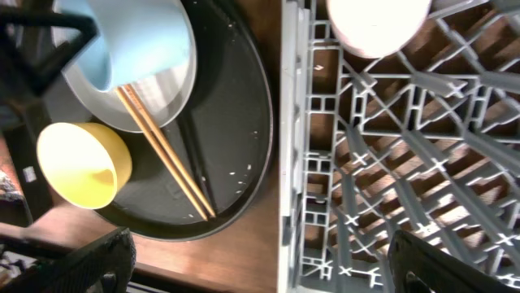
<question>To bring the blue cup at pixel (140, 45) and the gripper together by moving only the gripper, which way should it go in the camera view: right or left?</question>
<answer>left</answer>
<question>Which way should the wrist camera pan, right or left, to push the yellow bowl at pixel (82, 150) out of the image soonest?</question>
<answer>right</answer>
